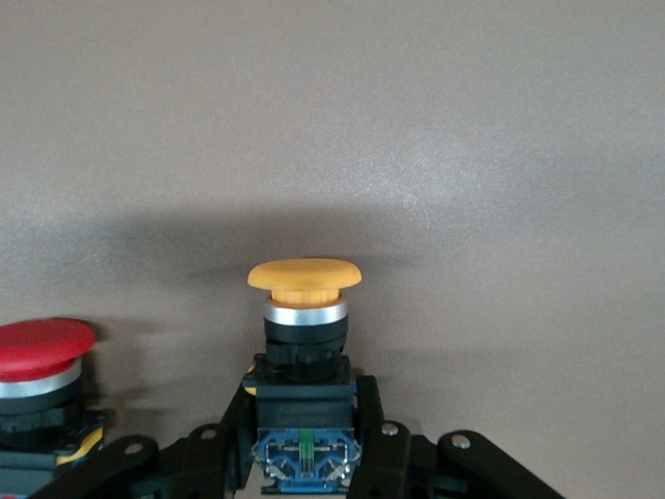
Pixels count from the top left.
What is the longest dimension of the yellow button at (310,283) in centimetres? Just the number.
3.9
How far does the yellow button at (310,283) lie from the point of view of this shot in centimetres? Just the number.
13.7
